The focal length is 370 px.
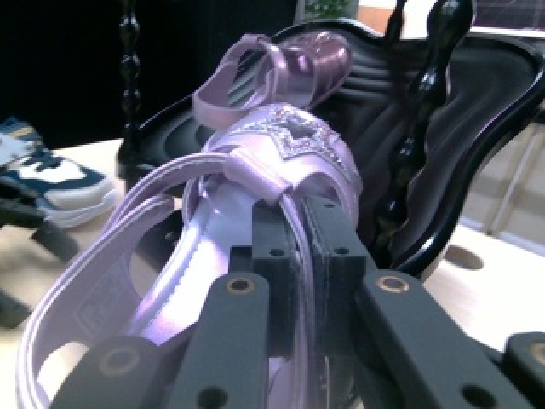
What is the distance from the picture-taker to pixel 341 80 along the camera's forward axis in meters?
0.327

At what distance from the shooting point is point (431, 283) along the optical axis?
1.224ft

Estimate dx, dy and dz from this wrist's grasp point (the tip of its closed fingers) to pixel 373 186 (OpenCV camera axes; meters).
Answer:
(0.063, -0.018, 0.138)

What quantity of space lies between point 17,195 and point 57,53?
1.276 meters

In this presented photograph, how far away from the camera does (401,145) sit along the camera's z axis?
0.538 ft

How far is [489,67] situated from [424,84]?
0.704 ft

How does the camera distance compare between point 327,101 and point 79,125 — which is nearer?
point 327,101

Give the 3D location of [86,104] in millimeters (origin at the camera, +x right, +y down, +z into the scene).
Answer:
(-754, -403, 1464)

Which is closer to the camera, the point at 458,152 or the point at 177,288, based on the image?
the point at 177,288

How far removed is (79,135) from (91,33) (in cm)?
39.7

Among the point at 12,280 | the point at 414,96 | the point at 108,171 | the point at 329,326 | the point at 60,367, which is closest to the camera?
the point at 329,326

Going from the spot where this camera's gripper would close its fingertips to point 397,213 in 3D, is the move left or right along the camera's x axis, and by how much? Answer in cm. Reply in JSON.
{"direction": "right", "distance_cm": 5.3}

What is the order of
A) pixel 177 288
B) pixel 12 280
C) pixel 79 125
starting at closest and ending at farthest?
pixel 177 288 → pixel 12 280 → pixel 79 125

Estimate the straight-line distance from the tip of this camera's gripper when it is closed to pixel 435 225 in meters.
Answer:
0.128

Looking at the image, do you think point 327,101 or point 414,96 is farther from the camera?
point 327,101

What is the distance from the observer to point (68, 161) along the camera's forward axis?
0.419 meters

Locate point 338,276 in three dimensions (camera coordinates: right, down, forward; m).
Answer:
(0.013, 0.015, 0.077)

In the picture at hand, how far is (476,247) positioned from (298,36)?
1.069 feet

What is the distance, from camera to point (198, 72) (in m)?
1.812

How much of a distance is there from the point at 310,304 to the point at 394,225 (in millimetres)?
105

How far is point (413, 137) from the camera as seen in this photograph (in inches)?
6.31

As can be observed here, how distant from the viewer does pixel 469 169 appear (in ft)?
0.767

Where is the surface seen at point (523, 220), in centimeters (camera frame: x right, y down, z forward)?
(92.4, 5.9, 138.6)

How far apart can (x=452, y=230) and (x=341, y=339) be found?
156 millimetres

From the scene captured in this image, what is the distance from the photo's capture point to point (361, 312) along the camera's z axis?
0.237 feet

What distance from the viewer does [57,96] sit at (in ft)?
4.501

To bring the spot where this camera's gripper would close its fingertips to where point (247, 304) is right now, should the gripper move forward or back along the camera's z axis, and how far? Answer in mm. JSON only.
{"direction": "back", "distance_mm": 48}
